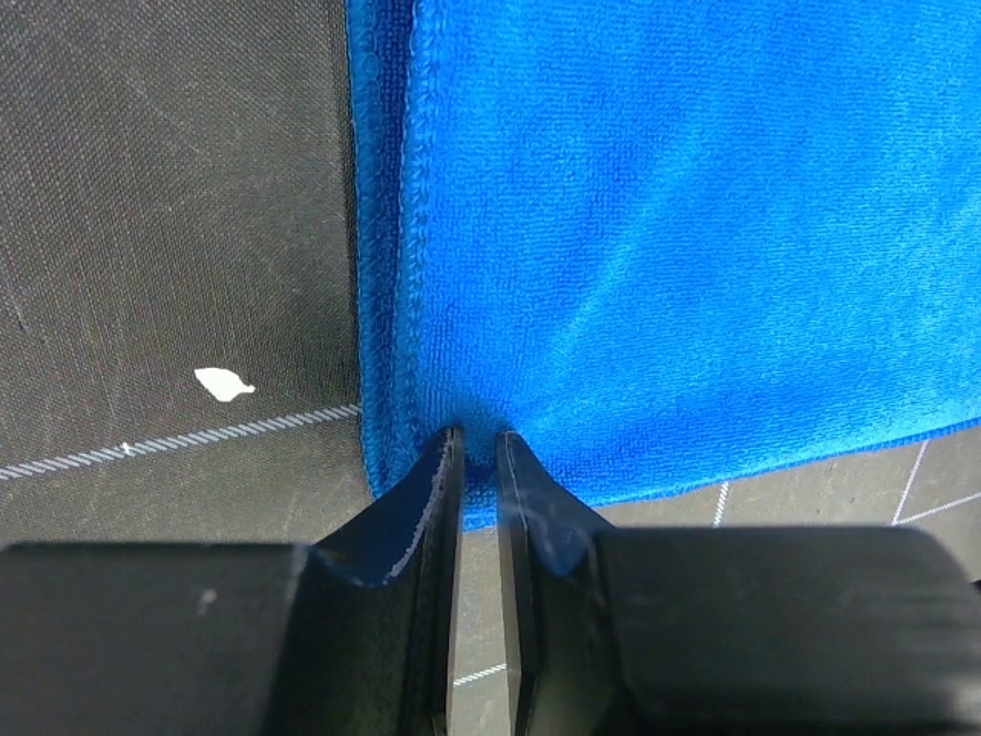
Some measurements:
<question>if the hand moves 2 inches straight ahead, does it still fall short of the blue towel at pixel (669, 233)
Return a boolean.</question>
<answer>False</answer>
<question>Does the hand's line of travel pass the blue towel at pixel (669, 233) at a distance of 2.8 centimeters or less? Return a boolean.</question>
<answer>False</answer>
